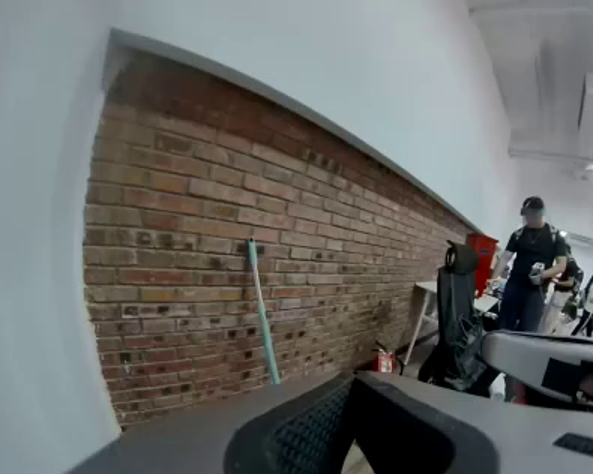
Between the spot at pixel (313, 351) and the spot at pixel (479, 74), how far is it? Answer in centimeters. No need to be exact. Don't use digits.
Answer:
two hundred fifty-three centimetres
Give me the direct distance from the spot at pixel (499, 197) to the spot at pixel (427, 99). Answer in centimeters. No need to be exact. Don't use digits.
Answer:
two hundred twenty-four centimetres
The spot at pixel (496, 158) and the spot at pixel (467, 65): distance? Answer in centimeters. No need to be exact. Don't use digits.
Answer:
one hundred twenty-five centimetres
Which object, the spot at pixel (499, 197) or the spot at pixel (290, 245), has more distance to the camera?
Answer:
the spot at pixel (499, 197)
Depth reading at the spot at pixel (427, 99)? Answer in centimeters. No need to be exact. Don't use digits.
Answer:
one hundred one centimetres
